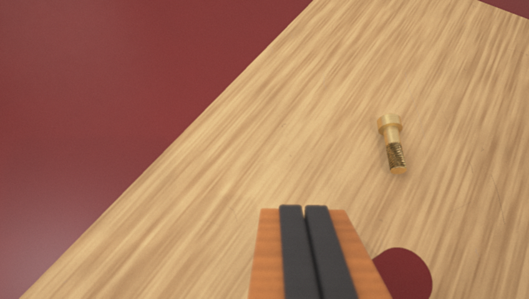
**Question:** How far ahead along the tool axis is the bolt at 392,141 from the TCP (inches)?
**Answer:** About 3.3 inches

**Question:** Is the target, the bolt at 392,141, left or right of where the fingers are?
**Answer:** Right

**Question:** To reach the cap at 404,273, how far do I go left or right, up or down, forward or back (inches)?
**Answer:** Right by 1.5 inches, down by 1.0 inches, forward by 0.7 inches

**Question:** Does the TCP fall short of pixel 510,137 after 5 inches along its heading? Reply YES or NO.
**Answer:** NO

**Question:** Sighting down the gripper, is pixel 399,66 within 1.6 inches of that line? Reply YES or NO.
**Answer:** NO

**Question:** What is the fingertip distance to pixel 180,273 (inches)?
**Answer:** About 2.8 inches

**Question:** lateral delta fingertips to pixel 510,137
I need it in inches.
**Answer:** Right by 5.0 inches

